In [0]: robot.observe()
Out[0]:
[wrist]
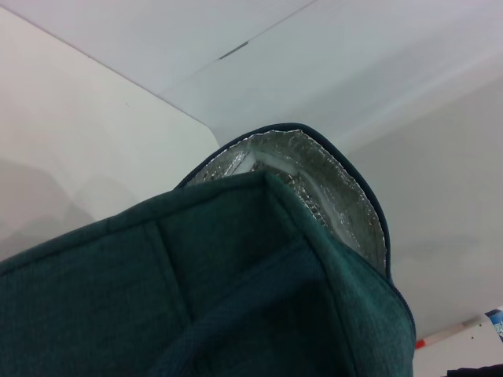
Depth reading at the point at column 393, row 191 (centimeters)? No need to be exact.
143
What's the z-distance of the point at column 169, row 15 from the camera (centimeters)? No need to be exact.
49
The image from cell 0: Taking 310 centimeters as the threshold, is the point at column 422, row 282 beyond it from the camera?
no
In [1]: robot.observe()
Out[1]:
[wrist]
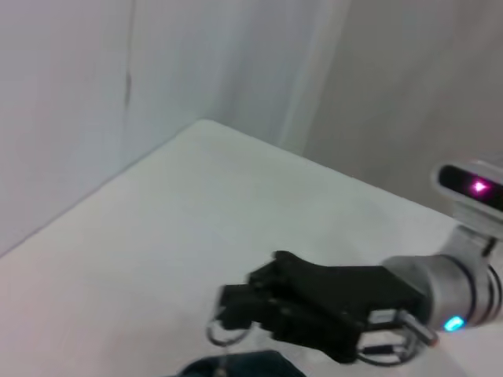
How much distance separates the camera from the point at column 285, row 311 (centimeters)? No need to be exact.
33
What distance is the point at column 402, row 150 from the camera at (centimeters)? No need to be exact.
143
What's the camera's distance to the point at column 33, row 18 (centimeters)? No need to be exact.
40
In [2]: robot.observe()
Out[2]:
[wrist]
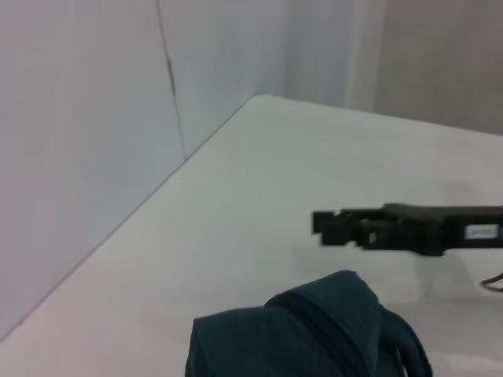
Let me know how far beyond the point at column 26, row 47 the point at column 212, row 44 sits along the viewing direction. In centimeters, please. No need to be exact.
23
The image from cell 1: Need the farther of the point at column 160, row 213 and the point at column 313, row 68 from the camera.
point at column 313, row 68
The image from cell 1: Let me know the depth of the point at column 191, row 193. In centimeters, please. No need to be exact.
66
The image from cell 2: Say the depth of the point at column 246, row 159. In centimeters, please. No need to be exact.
63
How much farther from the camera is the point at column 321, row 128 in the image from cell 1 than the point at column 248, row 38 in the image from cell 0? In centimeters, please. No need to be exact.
89
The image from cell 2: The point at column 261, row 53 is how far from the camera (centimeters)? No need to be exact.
72
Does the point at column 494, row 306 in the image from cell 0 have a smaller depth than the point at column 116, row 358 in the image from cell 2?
no
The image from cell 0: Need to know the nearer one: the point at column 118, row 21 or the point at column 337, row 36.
point at column 118, row 21
